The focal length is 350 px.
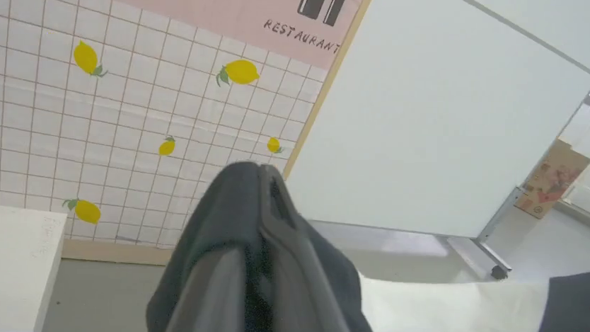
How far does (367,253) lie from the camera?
1395 mm

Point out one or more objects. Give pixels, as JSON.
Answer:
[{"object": "garment", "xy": [450, 312]}]

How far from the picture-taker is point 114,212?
0.752 meters

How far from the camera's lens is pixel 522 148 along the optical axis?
4.880 ft

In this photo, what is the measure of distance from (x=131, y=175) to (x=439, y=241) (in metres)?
1.447

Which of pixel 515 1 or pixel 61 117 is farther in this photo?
pixel 515 1

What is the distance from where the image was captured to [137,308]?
771 mm

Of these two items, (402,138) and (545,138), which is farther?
(545,138)

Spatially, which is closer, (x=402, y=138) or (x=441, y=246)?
(x=402, y=138)

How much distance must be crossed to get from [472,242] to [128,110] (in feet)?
5.345

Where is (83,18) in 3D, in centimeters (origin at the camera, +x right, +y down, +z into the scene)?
(-35.6, -25.0, 52.9)

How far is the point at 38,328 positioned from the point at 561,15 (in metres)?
1.614

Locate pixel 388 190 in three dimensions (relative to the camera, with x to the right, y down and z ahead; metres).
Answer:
(0.333, 0.085, 1.338)

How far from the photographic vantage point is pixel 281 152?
82.9 centimetres

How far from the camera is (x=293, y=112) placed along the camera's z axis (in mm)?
785

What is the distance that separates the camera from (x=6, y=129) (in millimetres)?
571

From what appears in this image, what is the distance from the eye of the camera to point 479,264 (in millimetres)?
1675

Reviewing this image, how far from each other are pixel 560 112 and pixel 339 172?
935mm
